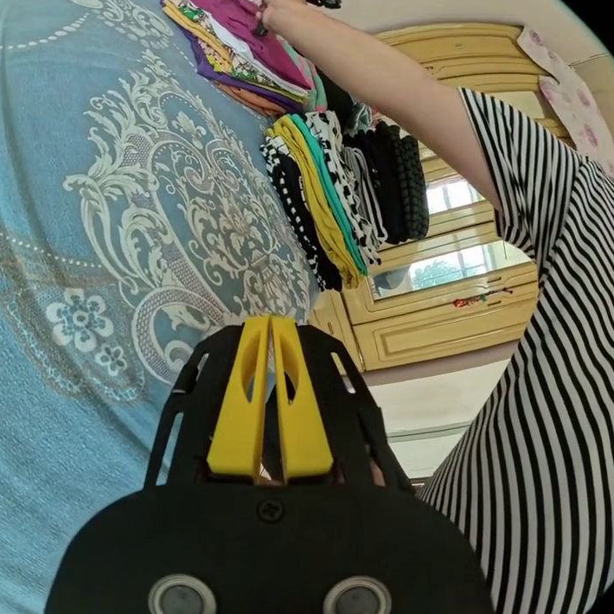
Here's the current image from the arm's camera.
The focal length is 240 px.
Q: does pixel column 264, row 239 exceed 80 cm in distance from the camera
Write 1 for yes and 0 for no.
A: 0
